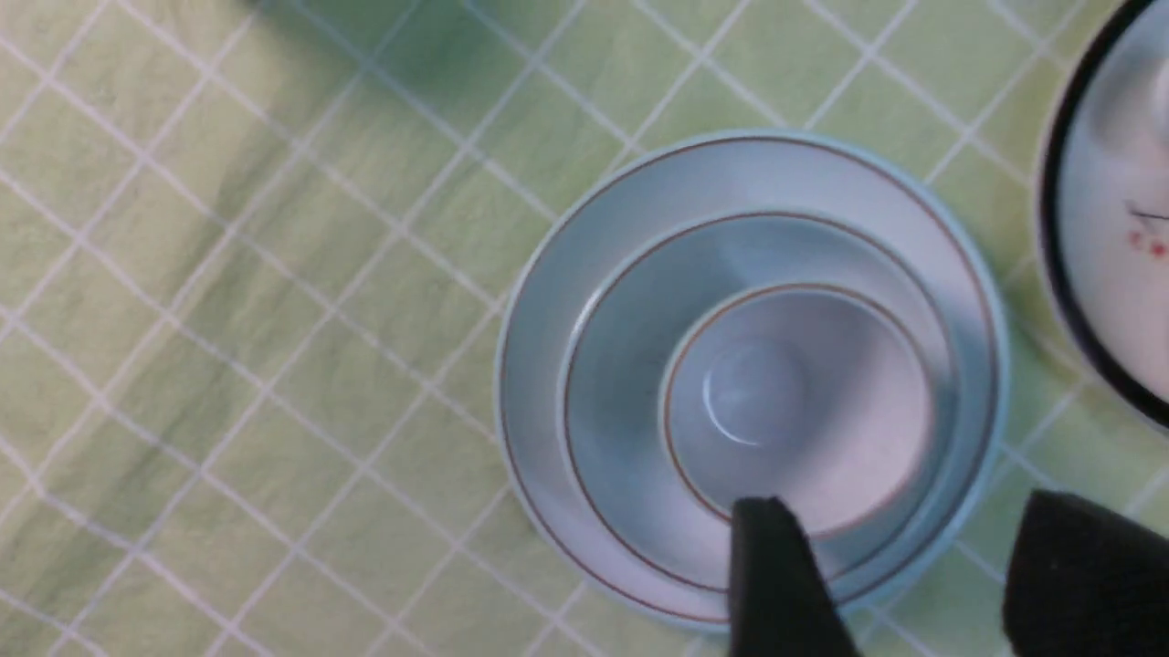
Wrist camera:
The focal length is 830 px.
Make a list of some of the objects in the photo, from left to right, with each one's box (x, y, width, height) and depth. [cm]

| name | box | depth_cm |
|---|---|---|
| white plate | [496, 131, 512, 499] | 29.2 |
| white plate | [558, 211, 401, 381] | 27.5 |
| white plate | [1035, 0, 134, 431] | 29.3 |

